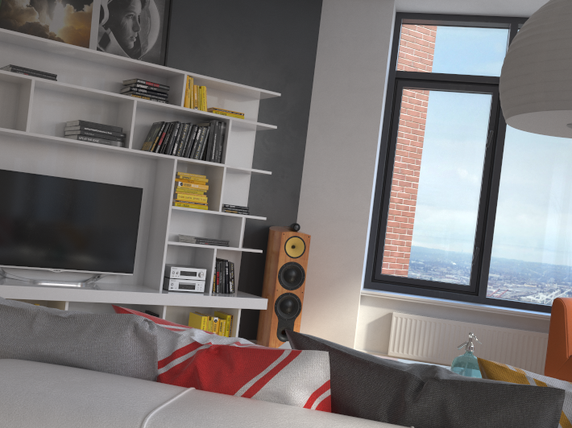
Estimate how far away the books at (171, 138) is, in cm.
509.2
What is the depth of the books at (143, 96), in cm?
502.9
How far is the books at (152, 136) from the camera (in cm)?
505.9
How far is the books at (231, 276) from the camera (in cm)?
541.7
